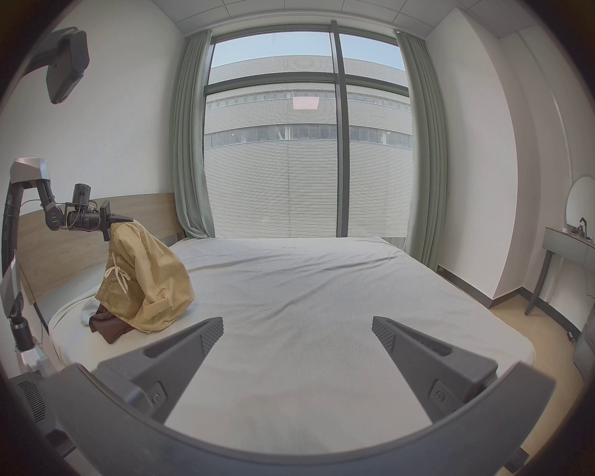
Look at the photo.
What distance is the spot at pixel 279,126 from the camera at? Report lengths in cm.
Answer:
136 cm
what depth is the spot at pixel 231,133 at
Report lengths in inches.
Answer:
53 in
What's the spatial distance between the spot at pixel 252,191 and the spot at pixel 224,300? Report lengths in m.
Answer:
1.18 m
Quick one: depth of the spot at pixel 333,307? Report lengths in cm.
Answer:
54 cm
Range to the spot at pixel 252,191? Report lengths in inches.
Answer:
60 in
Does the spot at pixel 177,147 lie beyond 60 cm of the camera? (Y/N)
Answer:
Y
